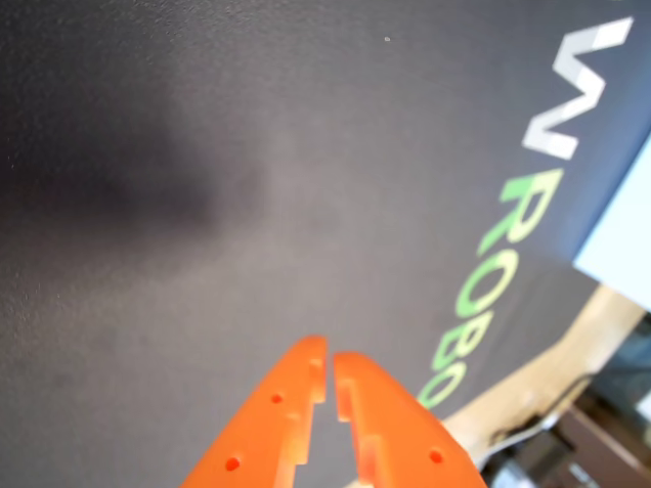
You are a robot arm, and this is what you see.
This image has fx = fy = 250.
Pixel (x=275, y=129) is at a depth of four inches.
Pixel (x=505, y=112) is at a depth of seven inches.
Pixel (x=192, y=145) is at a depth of four inches.
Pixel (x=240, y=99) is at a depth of four inches.
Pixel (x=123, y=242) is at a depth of four inches.
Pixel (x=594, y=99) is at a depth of nine inches.
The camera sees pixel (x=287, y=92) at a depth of four inches.
